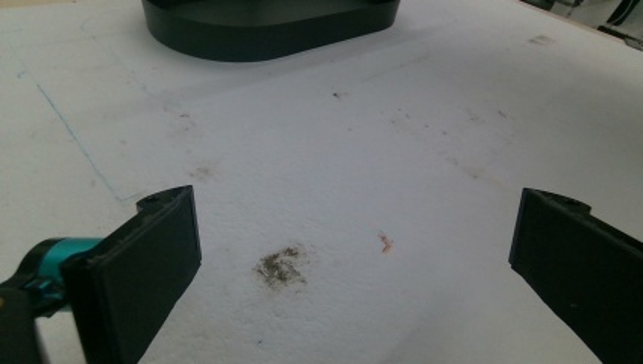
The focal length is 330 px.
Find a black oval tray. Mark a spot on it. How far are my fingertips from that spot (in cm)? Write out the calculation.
Where the fingertips would meet: pixel (349, 203), depth ≈ 11.4 cm
Black oval tray: pixel (232, 31), depth ≈ 25.7 cm
Forward = object depth − fingertip depth = 25.7 − 11.4 = 14.3 cm
Right of the fingertips ≈ -7.9 cm
Down from the fingertips ≈ -12.6 cm
Straight-line distance = √(forward² + right² + down²) = √(14.3² + (-7.9)² + (-12.6)²) = 20.6 cm
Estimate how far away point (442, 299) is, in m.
0.16
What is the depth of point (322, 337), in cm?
13.6
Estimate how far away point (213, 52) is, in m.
0.27
